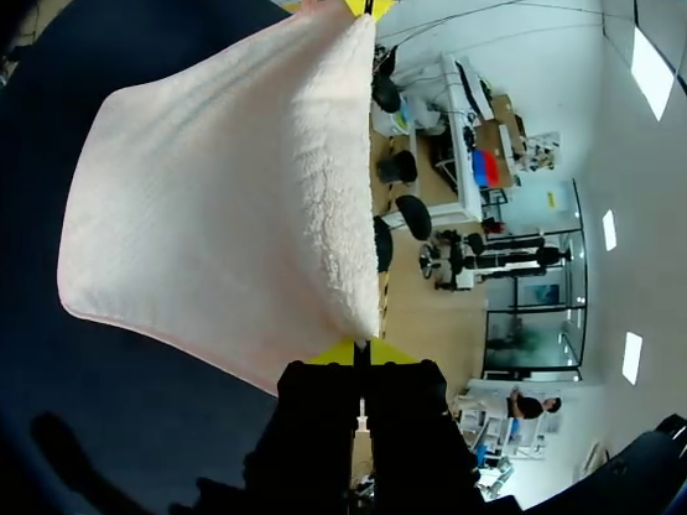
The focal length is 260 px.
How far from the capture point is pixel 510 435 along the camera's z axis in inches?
96.22

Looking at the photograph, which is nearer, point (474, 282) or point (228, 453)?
point (228, 453)

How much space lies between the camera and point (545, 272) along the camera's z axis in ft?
6.77

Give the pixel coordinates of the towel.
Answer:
[222, 213]

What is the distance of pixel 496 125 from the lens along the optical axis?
2.24 m

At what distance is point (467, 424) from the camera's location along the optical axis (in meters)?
2.94

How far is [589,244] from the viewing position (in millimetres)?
3134

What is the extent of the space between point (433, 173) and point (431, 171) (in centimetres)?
8.0

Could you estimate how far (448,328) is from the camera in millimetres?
2879

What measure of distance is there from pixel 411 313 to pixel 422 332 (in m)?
0.30

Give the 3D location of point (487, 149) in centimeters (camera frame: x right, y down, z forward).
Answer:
(152.1, -116.2, 231.3)

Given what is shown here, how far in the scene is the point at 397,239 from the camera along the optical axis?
7.050ft

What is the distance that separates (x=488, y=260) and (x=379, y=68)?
2.19 metres

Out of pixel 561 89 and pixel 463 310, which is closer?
pixel 561 89

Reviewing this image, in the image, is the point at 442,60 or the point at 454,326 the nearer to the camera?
the point at 442,60

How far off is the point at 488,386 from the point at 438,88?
4086mm

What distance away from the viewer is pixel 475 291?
379.9 cm

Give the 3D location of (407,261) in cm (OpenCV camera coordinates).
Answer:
(56.4, 3.9, 224.5)
